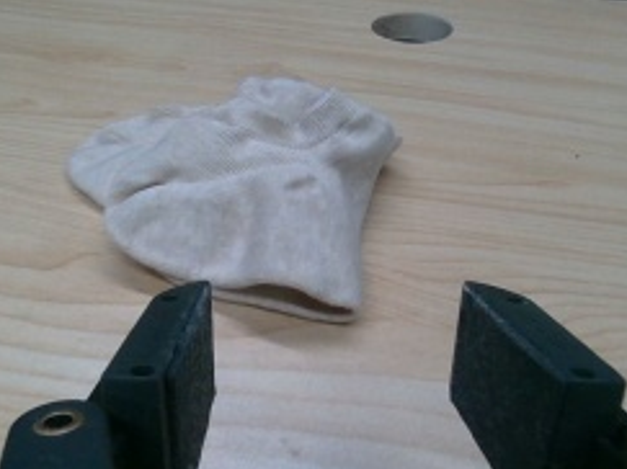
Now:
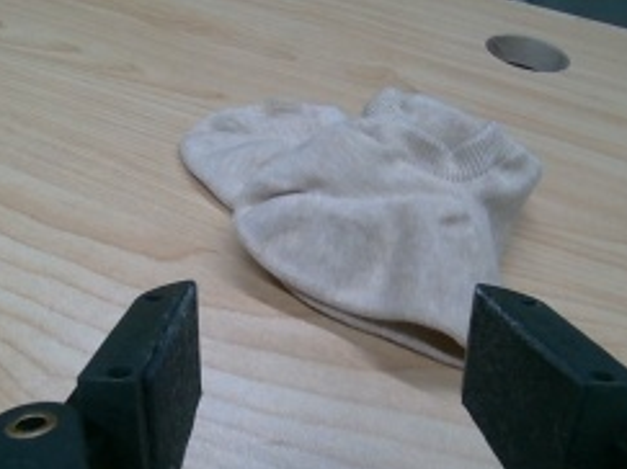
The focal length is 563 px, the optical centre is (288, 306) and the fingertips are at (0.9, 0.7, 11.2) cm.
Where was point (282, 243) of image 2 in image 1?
[147, 233]
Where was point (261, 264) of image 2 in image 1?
[131, 256]
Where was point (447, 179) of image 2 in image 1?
[295, 148]
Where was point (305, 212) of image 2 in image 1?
[163, 200]
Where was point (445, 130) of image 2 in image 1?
[299, 105]
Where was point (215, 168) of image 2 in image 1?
[95, 178]
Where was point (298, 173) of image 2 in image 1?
[154, 167]
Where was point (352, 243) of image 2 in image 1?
[209, 222]
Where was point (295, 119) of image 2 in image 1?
[174, 123]
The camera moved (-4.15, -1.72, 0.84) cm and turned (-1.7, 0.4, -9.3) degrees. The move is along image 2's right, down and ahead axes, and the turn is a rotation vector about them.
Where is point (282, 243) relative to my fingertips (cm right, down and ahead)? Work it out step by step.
In image 1: (147, 233)
Lens distortion: small
Without the rotation = (147, 233) rotated by (1.7, -0.4, 9.3) degrees = (157, 194)
Parallax in x = 157 - 282 = -125 px
Pixels from centre = 157 - 288 = -131 px
Depth = (focal length · move right - pixels from centre · move ahead) / parallax = (563 · (-4.15) - (-131) · 0.84) / (-125) = (-2336.45 - (-110.04)) / (-125) = -2226.41 / (-125) = 17.8 cm
Right of the camera = (x - centre x) · depth / focal length = (282 - 288) · 17.8 / 563 = -0.2 cm
Down from the camera = (y - centre y) · depth / focal length = (243 - 306) · 17.8 / 563 = -2.0 cm
Offset = (right, down, depth) - fingertips = (-0.2, -2.0, 17.8) - (0.9, 0.7, 11.2) = (-1.1, -2.7, 6.6) cm
Between the fingers? no
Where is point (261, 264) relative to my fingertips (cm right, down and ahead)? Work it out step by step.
In image 1: (131, 256)
Lens distortion: small
Without the rotation = (131, 256) rotated by (1.7, -0.4, 9.3) degrees = (138, 214)
Parallax in x = 138 - 261 = -123 px
Pixels from centre = 138 - 288 = -150 px
Depth = (focal length · move right - pixels from centre · move ahead) / parallax = (563 · (-4.15) - (-150) · 0.84) / (-123) = (-2336.45 - (-126)) / (-123) = -2210.45 / (-123) = 18.0 cm
Right of the camera = (x - centre x) · depth / focal length = (261 - 288) · 18.0 / 563 = -0.9 cm
Down from the camera = (y - centre y) · depth / focal length = (264 - 306) · 18.0 / 563 = -1.3 cm
Offset = (right, down, depth) - fingertips = (-0.9, -1.3, 18.0) - (0.9, 0.7, 11.2) = (-1.8, -2.0, 6.8) cm
Between the fingers? no
